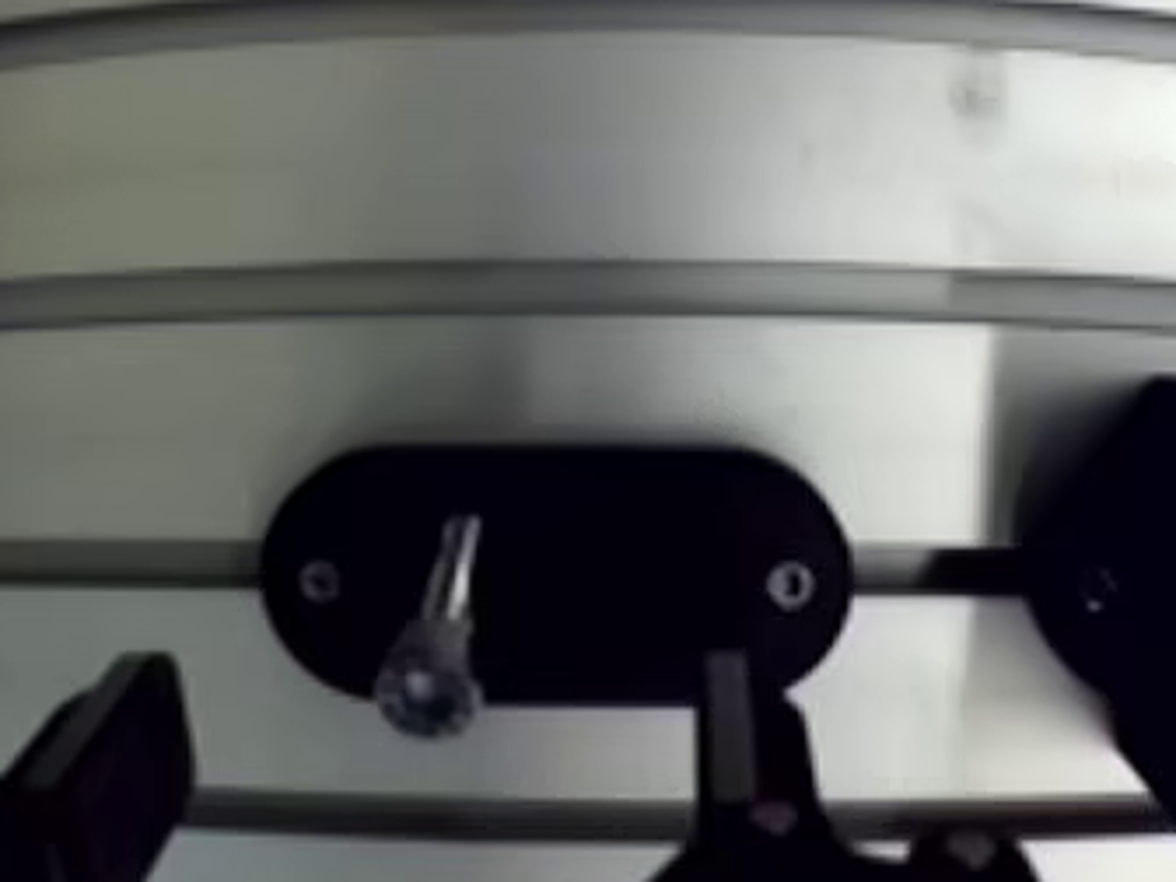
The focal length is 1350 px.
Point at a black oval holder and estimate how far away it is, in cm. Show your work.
Pixel: (666, 551)
Edges: (260, 575), (852, 575)
Span in the image = 852 − 260 = 592 px
True span ≈ 10.4 cm
Depth = focal length × true span ÷ span in the image = 1350 × 10.4 ÷ 592 = 23.7 cm
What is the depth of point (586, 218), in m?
0.226
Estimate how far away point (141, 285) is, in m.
0.233
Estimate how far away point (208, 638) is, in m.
0.244
